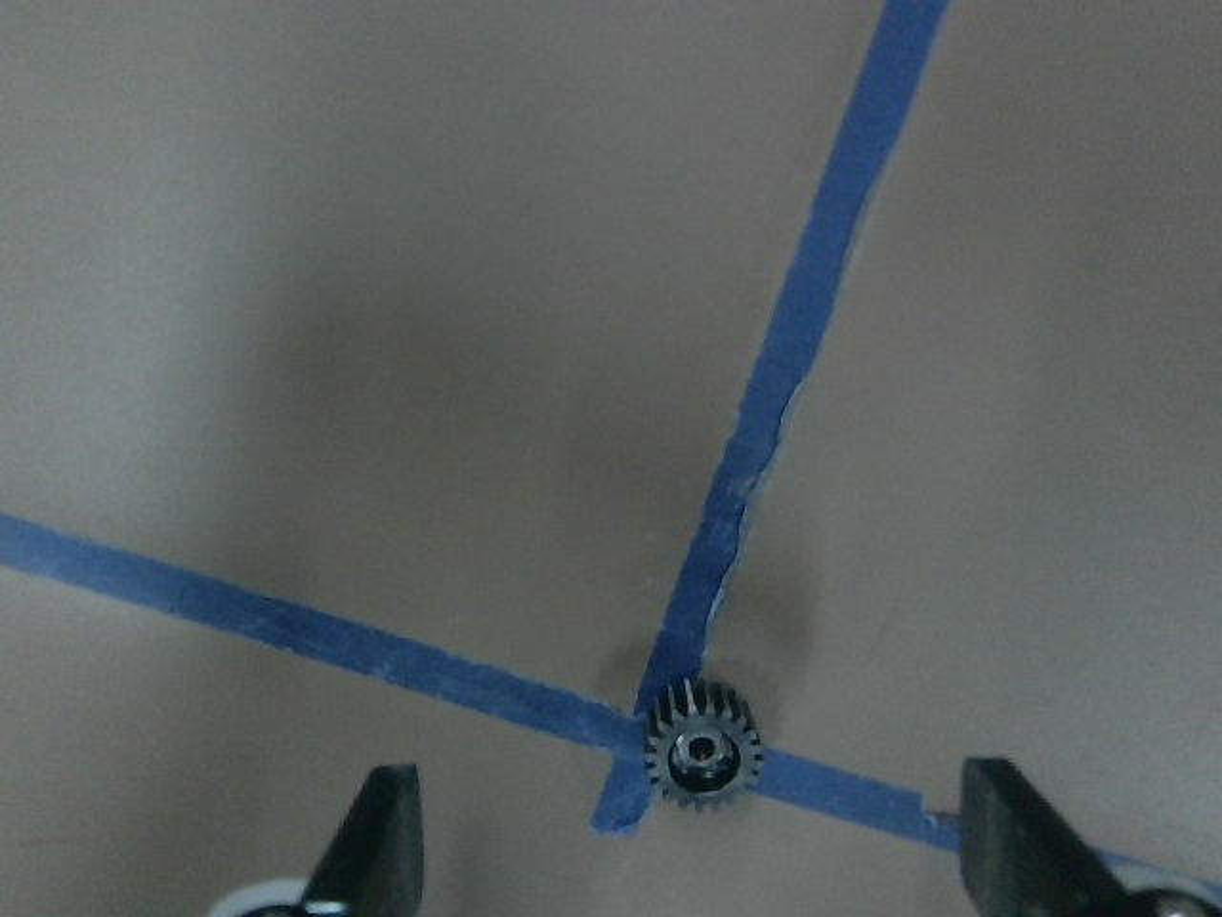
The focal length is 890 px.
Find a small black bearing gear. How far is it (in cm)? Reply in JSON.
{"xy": [701, 740], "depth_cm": 16.6}
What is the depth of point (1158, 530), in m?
0.161
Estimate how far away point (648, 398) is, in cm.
16.0
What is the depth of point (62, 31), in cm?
15.1
